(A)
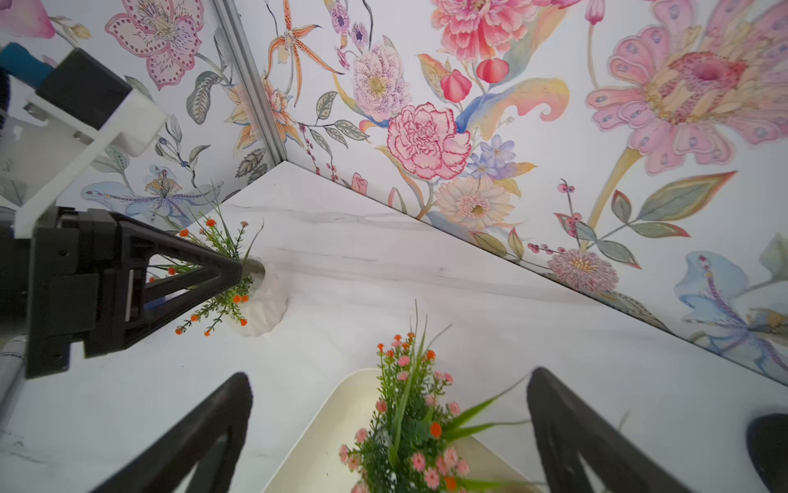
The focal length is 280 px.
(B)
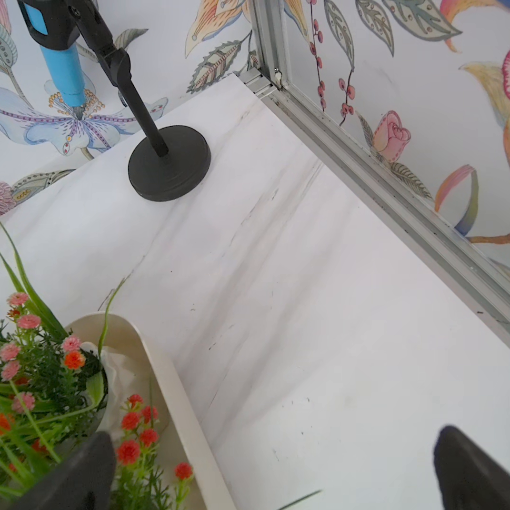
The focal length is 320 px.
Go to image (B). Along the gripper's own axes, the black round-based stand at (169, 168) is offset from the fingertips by 0.131 metres left, 0.018 metres up and 0.355 metres forward.
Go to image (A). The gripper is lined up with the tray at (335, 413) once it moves 0.059 metres left and 0.226 metres down.
